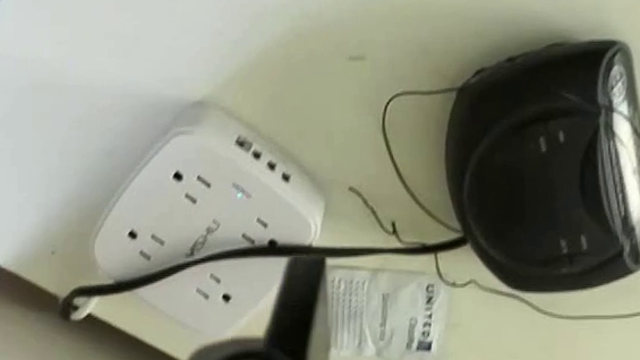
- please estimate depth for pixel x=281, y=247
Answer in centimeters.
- 46 cm
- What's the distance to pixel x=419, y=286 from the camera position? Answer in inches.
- 20 in
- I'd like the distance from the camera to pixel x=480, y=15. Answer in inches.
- 17 in
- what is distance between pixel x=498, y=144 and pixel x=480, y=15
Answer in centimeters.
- 7 cm
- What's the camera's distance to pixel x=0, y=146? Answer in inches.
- 20 in
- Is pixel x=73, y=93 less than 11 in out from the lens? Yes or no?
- no
